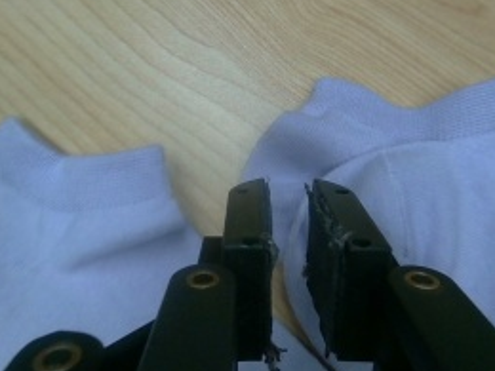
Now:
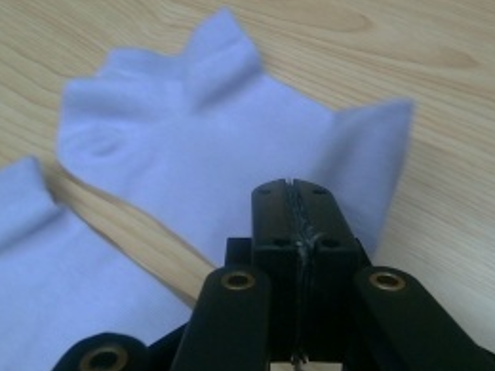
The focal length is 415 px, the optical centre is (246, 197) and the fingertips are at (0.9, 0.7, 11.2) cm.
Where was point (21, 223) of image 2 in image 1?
[133, 234]
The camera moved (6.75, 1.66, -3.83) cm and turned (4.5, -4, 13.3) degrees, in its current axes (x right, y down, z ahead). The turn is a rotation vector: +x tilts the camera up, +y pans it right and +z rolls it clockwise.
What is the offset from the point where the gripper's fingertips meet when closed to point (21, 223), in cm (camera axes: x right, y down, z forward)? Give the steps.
In image 1: (133, 234)
Lens distortion: small
With the camera's turn undone = (133, 234) rotated by (-4.5, 4, -13.3) degrees = (177, 288)
Shift in x = 177 - 21 = 156 px
Pixels from centre = 177 - 246 = -69 px
Depth = (focal length * move right - pixels from centre * move ahead) / shift = (415 * 6.75 - (-69) * (-3.83)) / 156 = (2801.25 - 264.27) / 156 = 2536.98 / 156 = 16.3 cm
Right of the camera = (x - centre x) * depth / focal length = (21 - 246) * 16.3 / 415 = -8.8 cm
Down from the camera = (y - centre y) * depth / focal length = (223 - 197) * 16.3 / 415 = 1.0 cm
Offset = (right, down, depth) - fingertips = (-8.8, 1.0, 16.3) - (0.9, 0.7, 11.2) = (-9.7, 0.3, 5.1) cm
If I closed now, would that point be between the fingertips? no
